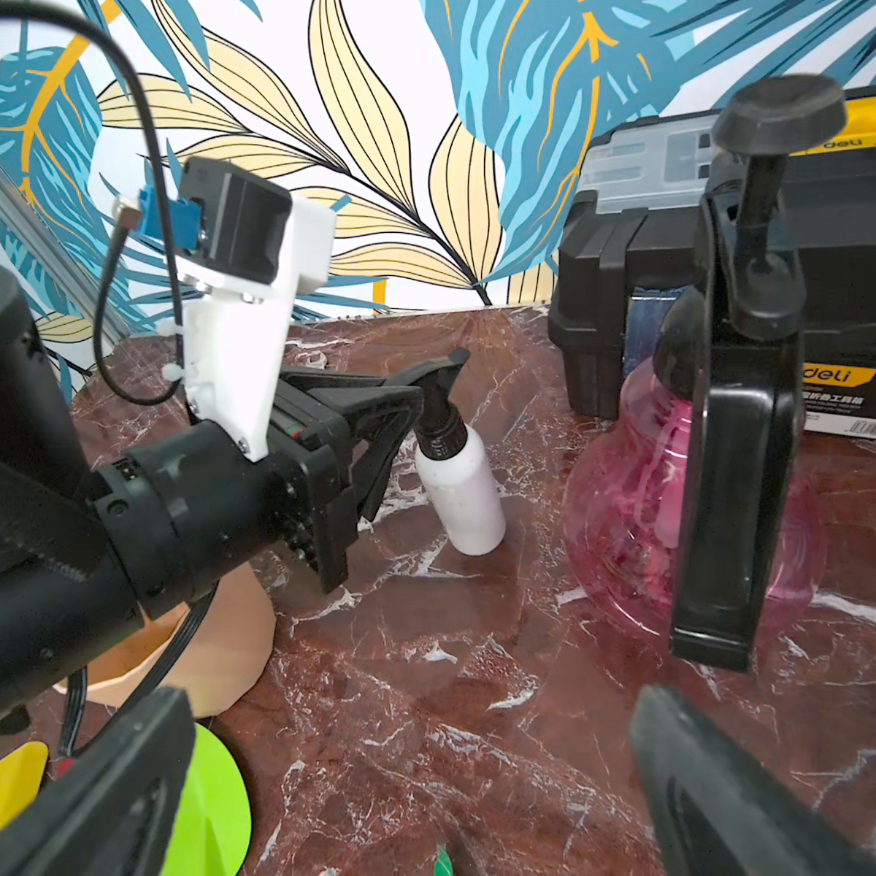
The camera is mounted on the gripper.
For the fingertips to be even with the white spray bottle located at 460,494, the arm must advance 220 mm.
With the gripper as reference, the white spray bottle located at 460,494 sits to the right.
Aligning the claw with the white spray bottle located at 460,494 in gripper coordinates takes 32 mm right and 98 mm down.
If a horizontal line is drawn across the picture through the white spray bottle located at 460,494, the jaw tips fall below it.
